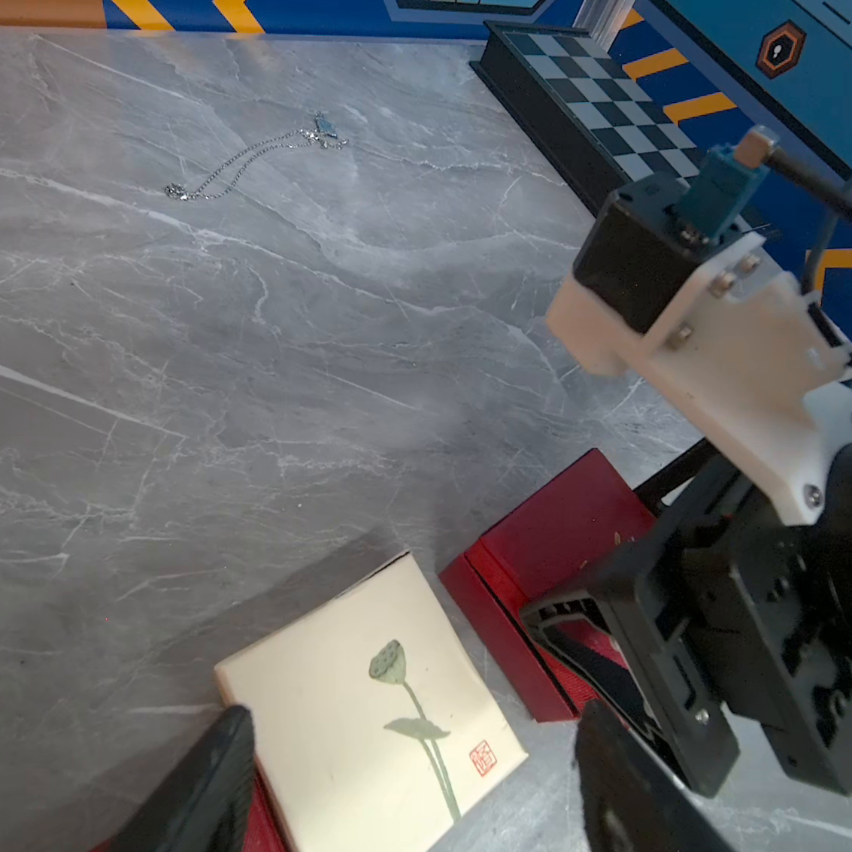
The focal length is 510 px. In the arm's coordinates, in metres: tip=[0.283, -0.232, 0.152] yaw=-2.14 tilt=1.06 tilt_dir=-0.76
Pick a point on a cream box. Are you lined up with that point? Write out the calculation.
Cream box: at (338, 728)
Going straight down, the gripper lands at: (327, 754)
Gap right in the picture ≈ 0.004 m
Gap up in the picture ≈ 0.007 m
Picture right, in the arm's axes = (cos(yaw), sin(yaw)) = (cos(-2.14), sin(-2.14)) = (-0.539, -0.842)
Picture up, in the arm's axes = (-sin(yaw), cos(yaw)) = (0.842, -0.539)
Move = gap right × picture right + gap up × picture up = 0.004 × (-0.539, -0.842) + 0.007 × (0.842, -0.539) = (0.004, -0.007) m
New position = tip + move = (0.283, -0.232) + (0.004, -0.007) = (0.287, -0.239) m
Distance to move = √(0.004² + (-0.007)²) = 0.008 m
Lined up (within 0.02 m)? 0.008 < 0.02, so yes
